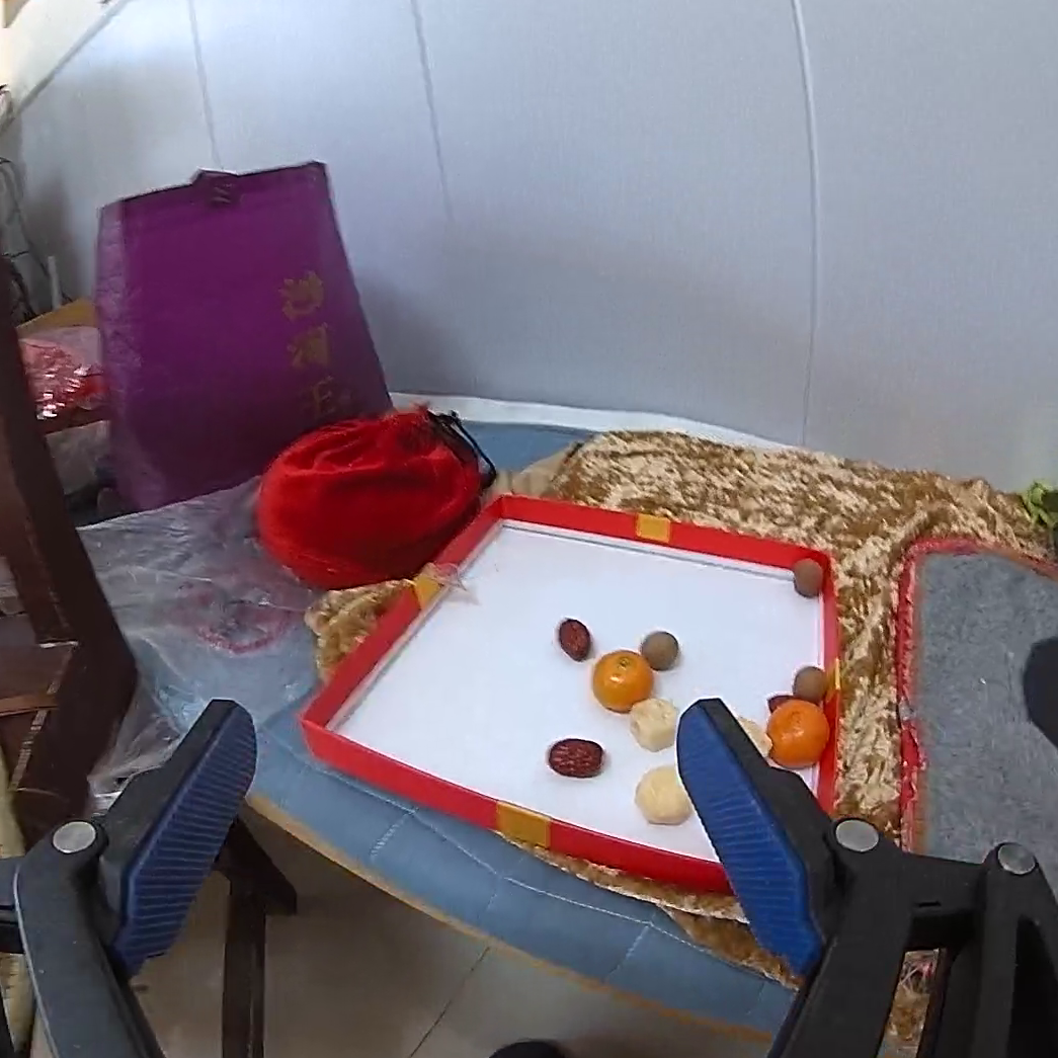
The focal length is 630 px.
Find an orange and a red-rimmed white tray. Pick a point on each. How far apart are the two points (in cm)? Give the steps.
Orange: at (623, 676), depth ≈ 32.0 cm
Red-rimmed white tray: at (454, 699), depth ≈ 34.9 cm
Difference in the image plane ≈ 9.2 cm
Depth difference = 34.9 − 32.0 = 2.9 cm
Total distance = √(difference in the image plane² + depth difference²) = √(9.2² + 2.9²) = 9.6 cm
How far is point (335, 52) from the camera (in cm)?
57.4
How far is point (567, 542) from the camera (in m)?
0.480
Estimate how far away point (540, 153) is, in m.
0.546
